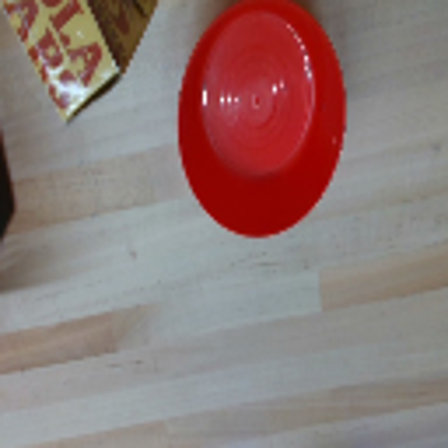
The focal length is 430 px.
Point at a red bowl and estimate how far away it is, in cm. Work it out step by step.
Location: (260, 106)
Edge pixels: (180, 119), (344, 119)
Apparent size = 344 − 180 = 164 px
Actual size ≈ 11.8 cm
Distance from the camera = focal length × actual size / apparent size = 430 × 11.8 / 164 = 30.9 cm
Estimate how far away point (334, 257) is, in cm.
37.9
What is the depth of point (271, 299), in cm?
39.3
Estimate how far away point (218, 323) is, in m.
0.403
